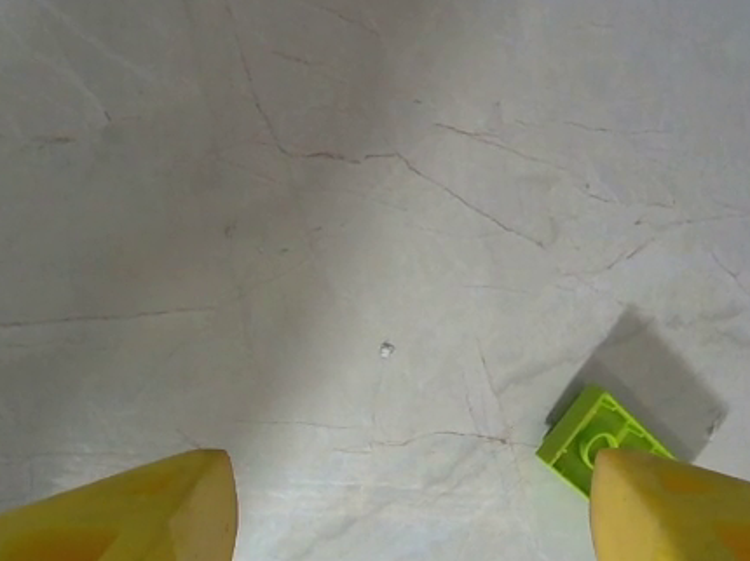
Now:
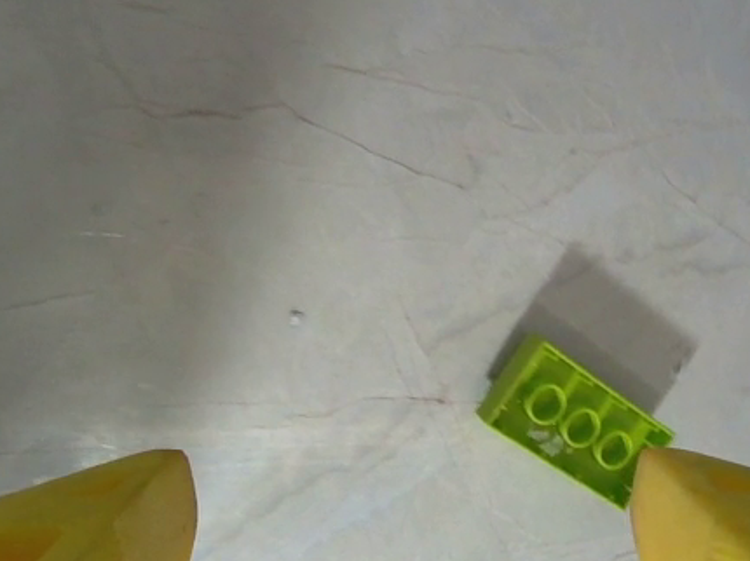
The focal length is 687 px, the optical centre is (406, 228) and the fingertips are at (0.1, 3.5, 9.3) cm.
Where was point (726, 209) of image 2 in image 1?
out of view
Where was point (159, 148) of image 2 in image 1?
[288, 183]
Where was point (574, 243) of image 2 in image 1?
[632, 305]
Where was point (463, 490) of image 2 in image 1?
[513, 529]
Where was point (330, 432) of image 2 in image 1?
[403, 462]
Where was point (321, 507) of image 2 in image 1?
[386, 534]
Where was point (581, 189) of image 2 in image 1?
[641, 257]
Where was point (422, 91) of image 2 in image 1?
[517, 156]
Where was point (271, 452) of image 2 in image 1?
[348, 476]
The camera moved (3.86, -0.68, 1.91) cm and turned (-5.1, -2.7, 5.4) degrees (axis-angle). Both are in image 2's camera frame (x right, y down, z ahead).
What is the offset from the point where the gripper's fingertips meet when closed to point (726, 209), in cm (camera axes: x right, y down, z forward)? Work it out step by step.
In image 1: out of view, so can't triangulate
Estimated depth ≈ 23.7 cm
Right of the camera = (x - centre x) · depth / focal length = (726 - 406) · 23.7 / 687 = 11.0 cm
Down from the camera = (y - centre y) · depth / focal length = (209 - 228) · 23.7 / 687 = -0.7 cm
Offset = (right, down, depth) - fingertips = (11.0, -0.7, 23.7) - (0.1, 3.5, 9.3) = (10.9, -4.2, 14.4) cm
Between the fingers? no
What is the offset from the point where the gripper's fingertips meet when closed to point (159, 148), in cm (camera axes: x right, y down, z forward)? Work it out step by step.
In image 1: (288, 183)
Lens distortion: small
Without the rotation = (288, 183) rotated by (5.1, 2.7, -5.4) degrees = (314, 132)
Disparity in x = 314 - 159 = 155 px
Pixels from centre = 314 - 406 = -92 px
Depth = (focal length · move right - pixels from centre · move ahead) / disparity = (687 · 3.86 - (-92) · 1.91) / 155 = (2651.82 - (-175.72)) / 155 = 2827.54 / 155 = 18.2 cm
Right of the camera = (x - centre x) · depth / focal length = (159 - 406) · 18.2 / 687 = -6.5 cm
Down from the camera = (y - centre y) · depth / focal length = (148 - 228) · 18.2 / 687 = -2.1 cm
Offset = (right, down, depth) - fingertips = (-6.5, -2.1, 18.2) - (0.1, 3.5, 9.3) = (-6.6, -5.6, 8.9) cm
Between the fingers? no
